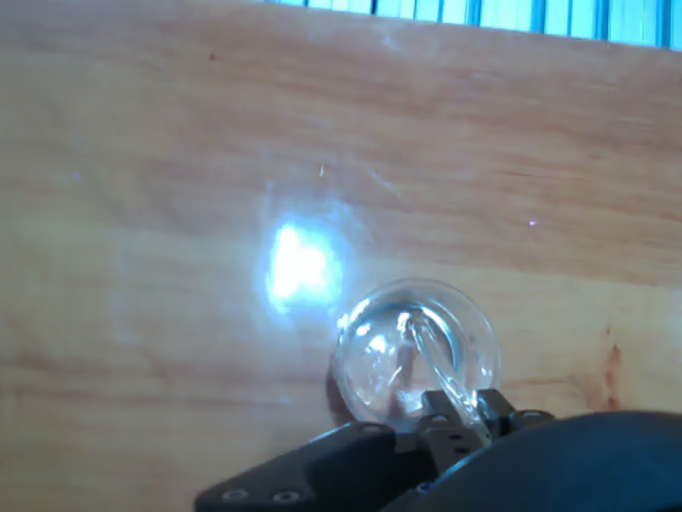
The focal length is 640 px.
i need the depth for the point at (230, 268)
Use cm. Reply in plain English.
Somewhere near 40.7 centimetres.

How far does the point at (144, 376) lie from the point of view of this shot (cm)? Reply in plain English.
That's 39.4 centimetres.

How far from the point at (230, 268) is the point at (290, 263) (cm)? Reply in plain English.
They're about 3.8 centimetres apart.

